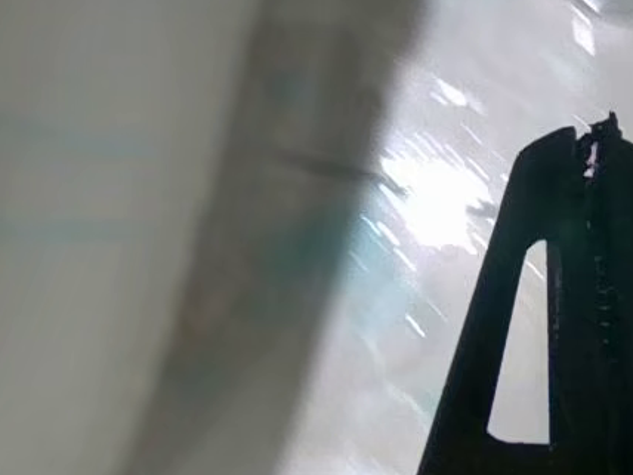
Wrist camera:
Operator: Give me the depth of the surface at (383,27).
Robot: 528 mm
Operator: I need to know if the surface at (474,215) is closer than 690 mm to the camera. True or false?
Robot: True
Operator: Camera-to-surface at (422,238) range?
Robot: 499 mm
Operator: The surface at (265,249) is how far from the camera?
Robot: 523 mm
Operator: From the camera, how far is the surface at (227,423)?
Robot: 527 mm
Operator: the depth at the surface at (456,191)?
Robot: 499 mm
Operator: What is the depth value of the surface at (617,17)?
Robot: 489 mm
